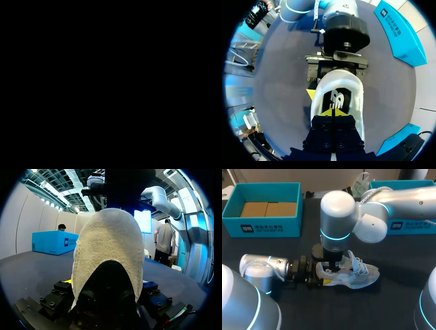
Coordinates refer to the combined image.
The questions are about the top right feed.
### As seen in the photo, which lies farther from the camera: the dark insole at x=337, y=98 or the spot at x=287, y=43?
Farther: the spot at x=287, y=43

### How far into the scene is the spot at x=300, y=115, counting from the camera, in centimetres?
Roughly 17.5 centimetres.

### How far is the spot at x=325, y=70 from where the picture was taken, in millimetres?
It's roughly 185 millimetres from the lens.

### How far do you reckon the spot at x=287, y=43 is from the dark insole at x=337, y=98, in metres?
They're about 0.245 metres apart.

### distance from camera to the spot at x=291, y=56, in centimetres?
The depth is 18.0 centimetres.

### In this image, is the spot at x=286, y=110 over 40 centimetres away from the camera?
no

